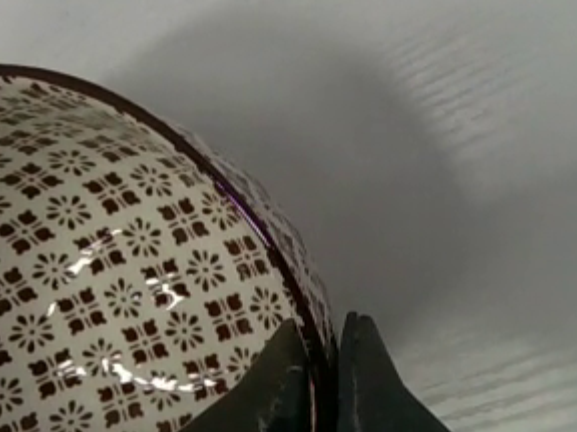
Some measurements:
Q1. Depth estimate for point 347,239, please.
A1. roughly 17.4 centimeters

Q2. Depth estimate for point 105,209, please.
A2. roughly 18.2 centimeters

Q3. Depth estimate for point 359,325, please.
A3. roughly 13.6 centimeters

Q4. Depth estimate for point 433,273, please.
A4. roughly 16.8 centimeters

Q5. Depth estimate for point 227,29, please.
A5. roughly 17.4 centimeters

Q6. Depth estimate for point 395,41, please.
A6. roughly 16.1 centimeters

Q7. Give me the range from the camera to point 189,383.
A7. roughly 18.7 centimeters

